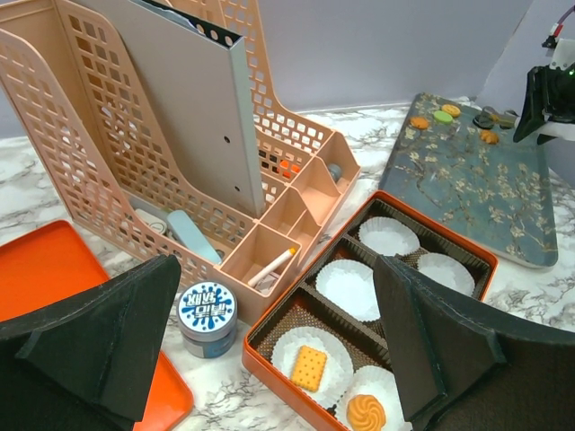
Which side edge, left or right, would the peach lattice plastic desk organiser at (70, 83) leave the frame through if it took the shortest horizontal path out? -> Left
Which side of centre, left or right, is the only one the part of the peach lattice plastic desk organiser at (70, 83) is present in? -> Left
